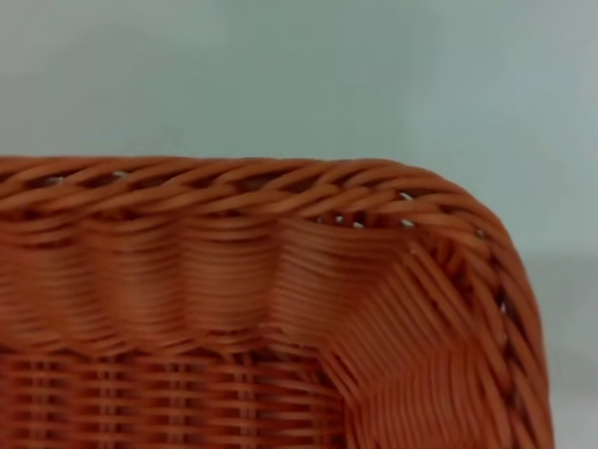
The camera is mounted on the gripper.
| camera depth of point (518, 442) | 17 centimeters |
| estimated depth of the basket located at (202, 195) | 19 centimeters |
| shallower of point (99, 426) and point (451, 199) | point (451, 199) |
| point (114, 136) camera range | 29 centimeters |
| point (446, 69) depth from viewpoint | 31 centimeters |
